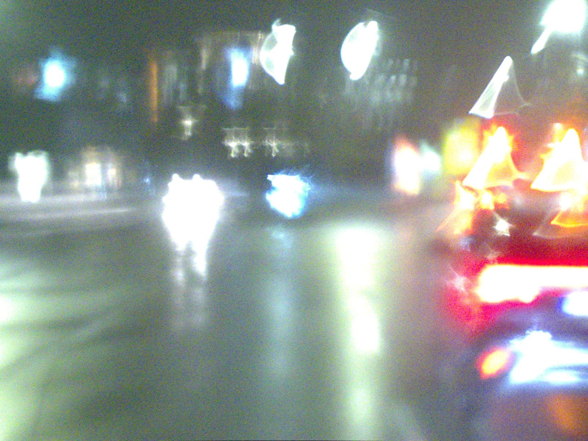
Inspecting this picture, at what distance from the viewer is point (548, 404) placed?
290 inches

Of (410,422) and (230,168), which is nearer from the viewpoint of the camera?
(410,422)

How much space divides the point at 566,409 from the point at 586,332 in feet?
1.52

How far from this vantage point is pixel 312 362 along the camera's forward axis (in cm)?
1181

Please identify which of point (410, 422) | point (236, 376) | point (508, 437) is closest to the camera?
point (508, 437)

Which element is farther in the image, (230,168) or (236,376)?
(230,168)

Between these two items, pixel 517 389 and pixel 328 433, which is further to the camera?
pixel 328 433

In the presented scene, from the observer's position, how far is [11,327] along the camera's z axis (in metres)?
14.4

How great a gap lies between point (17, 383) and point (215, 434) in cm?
258

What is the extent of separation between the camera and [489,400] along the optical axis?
748 cm

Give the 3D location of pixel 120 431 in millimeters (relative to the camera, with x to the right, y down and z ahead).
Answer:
(-1154, 1393, 8361)

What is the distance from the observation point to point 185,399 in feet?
31.6

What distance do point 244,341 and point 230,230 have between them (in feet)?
142

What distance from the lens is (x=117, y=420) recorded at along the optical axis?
28.2ft

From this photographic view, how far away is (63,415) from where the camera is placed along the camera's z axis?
351 inches

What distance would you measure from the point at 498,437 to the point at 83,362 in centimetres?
535

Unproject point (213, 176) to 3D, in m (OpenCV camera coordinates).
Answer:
(-3.61, -1.97, 56.38)

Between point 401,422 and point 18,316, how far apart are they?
7959mm

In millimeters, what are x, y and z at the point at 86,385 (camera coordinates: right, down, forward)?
(-1681, 1331, 10180)

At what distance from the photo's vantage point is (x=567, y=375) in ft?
24.2

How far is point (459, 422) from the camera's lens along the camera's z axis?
295 inches

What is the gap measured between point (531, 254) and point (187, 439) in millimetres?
2541

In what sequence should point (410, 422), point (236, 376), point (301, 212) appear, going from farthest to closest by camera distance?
point (301, 212) > point (236, 376) > point (410, 422)
